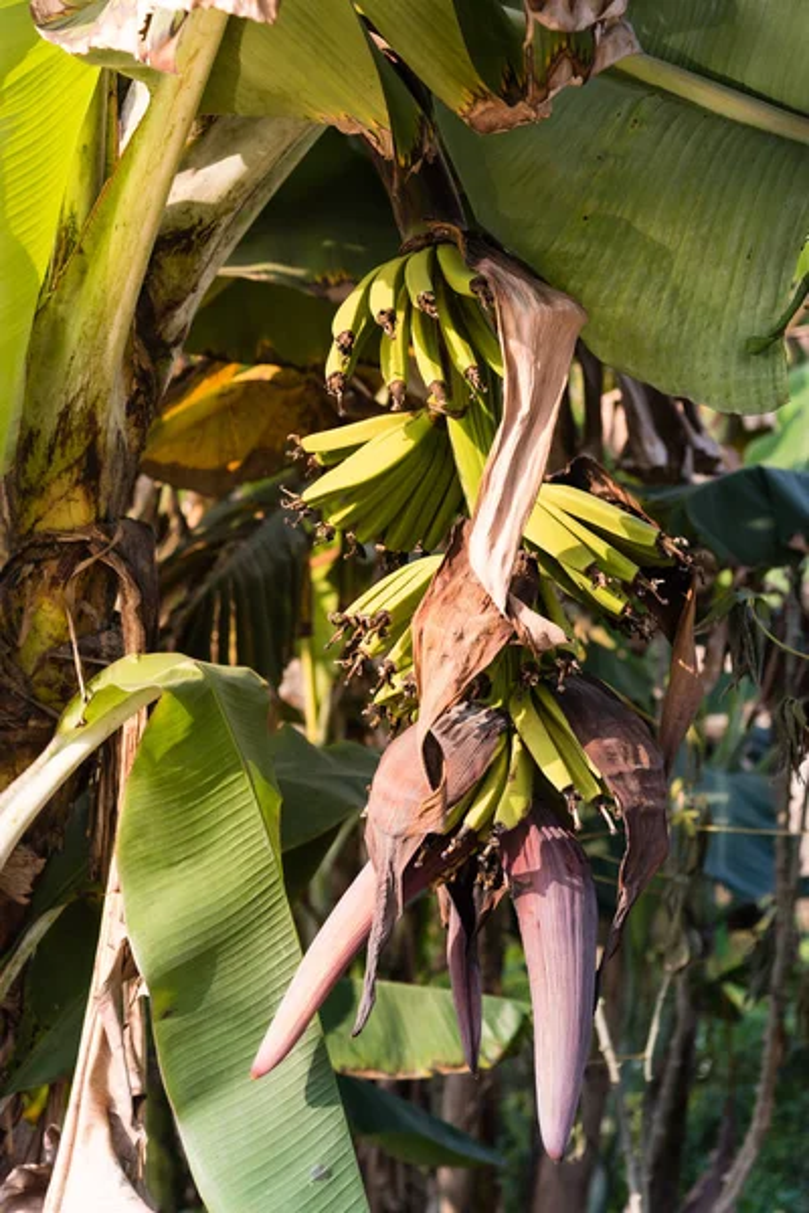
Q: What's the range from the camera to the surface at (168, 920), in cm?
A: 184.3 centimetres.
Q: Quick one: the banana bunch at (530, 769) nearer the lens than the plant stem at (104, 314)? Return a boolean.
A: True
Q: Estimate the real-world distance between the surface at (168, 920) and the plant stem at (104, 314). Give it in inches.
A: 21.9 inches.
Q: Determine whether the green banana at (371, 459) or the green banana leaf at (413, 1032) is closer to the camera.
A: The green banana.
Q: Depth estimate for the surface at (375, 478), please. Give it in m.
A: 1.736 metres.
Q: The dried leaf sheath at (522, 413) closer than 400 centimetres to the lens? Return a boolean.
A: True
